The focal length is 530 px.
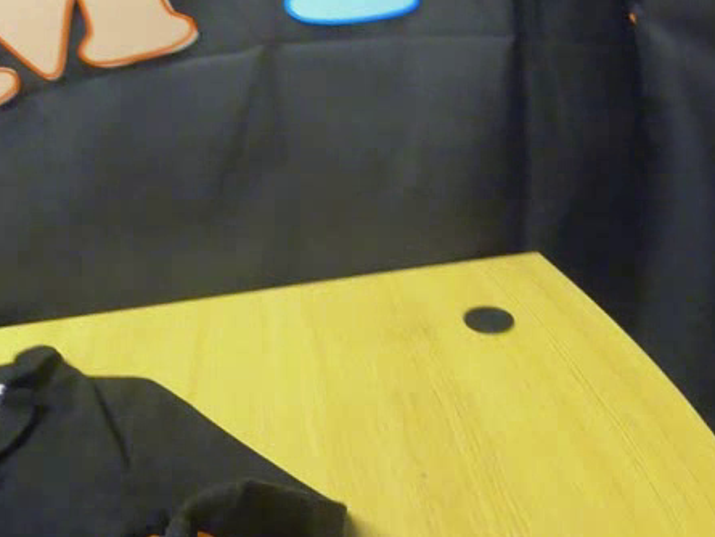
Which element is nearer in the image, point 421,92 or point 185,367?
point 185,367

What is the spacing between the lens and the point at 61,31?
54.2 cm

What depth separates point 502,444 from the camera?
0.391 meters

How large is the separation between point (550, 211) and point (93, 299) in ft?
2.214

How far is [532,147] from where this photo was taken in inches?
27.71

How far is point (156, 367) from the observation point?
0.523 metres

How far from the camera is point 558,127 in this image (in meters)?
0.702

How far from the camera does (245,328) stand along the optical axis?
59.3cm

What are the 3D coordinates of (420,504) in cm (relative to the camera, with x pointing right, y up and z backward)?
(5.3, -17.4, -33.0)

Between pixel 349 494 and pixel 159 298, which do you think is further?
pixel 159 298

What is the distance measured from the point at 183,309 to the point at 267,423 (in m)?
0.282

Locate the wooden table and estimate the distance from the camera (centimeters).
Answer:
(558, 508), 32.5 centimeters

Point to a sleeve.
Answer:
[269,524]

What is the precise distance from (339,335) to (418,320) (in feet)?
0.299

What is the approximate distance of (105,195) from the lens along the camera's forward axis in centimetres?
63.3

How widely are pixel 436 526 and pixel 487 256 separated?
0.496 m

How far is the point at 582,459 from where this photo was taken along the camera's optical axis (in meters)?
0.374

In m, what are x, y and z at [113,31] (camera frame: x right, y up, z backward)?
(-0.263, 0.352, -0.556)

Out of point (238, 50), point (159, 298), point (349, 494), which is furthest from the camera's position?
point (159, 298)
